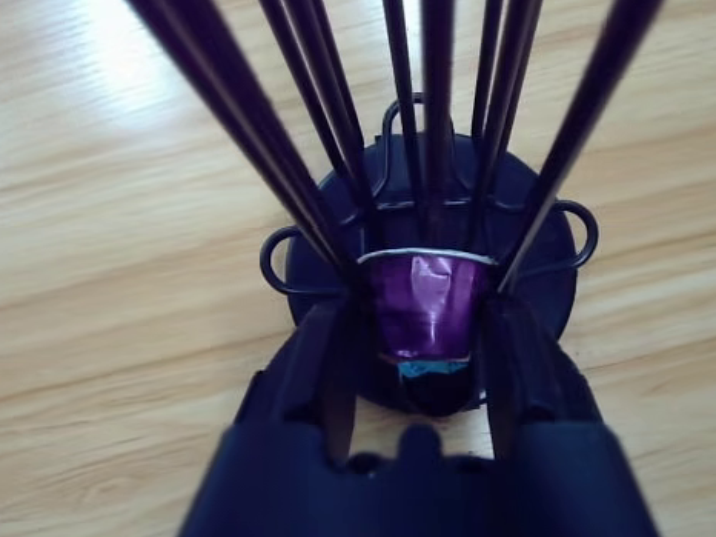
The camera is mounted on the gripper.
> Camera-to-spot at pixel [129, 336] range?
19 centimetres
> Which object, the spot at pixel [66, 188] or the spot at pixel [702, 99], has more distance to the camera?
The spot at pixel [66, 188]
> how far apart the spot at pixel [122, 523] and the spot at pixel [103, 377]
6 centimetres
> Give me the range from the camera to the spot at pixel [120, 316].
20 centimetres
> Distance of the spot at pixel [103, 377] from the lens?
19 centimetres
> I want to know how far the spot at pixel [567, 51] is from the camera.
20 centimetres
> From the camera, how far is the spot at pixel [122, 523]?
17 centimetres
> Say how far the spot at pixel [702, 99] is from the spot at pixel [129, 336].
25 centimetres
